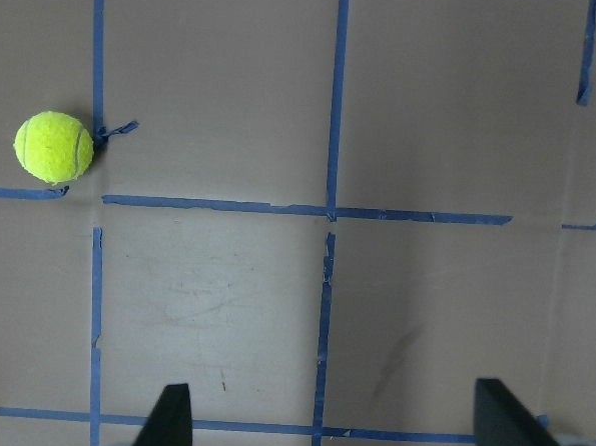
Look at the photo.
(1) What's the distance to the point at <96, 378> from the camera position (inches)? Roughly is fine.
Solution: 19
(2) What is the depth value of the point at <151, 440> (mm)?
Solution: 113
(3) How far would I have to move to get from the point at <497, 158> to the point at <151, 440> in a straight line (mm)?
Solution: 445
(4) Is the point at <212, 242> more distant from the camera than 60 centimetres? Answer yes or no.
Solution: no
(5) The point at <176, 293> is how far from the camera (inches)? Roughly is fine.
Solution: 19
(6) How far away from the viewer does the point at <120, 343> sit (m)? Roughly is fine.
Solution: 0.49
